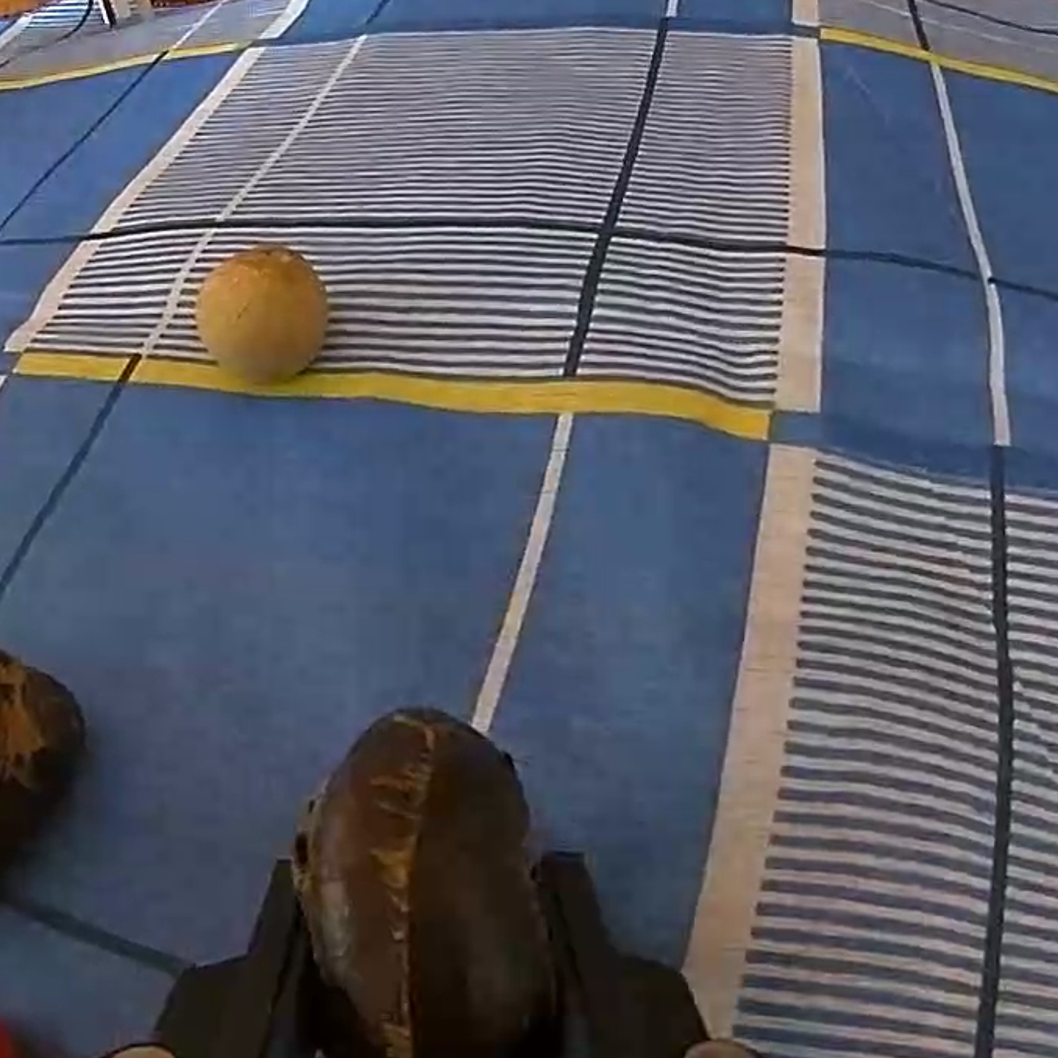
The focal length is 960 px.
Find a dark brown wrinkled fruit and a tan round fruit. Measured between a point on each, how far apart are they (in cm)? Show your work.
Dark brown wrinkled fruit: at (414, 849), depth: about 9.1 cm
Tan round fruit: at (258, 314), depth: about 16.8 cm
Gap in the image plane: about 8.5 cm
Depth gap = 16.8 - 9.1 = 7.7 cm
Straight-line distance = sqrt(gap in the image plane^2 + depth gap^2) = sqrt(8.5^2 + 7.7^2) = 11.5 cm
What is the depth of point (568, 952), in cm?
9.8
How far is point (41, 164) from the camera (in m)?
0.256
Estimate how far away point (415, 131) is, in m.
0.220
